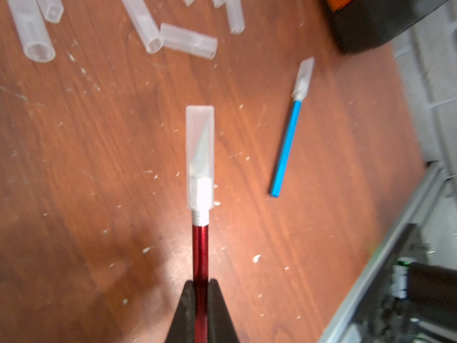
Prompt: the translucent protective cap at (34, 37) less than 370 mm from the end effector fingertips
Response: yes

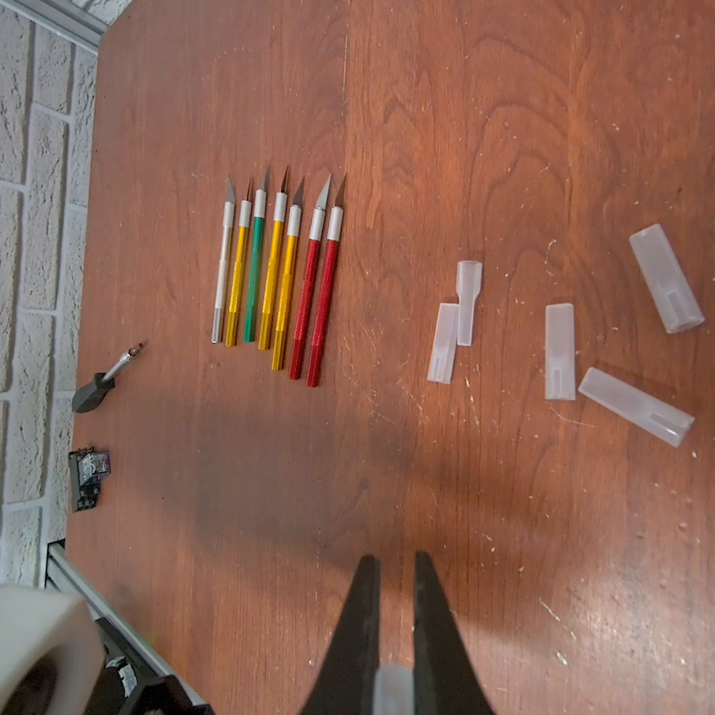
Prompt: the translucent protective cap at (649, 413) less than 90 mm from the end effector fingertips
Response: no

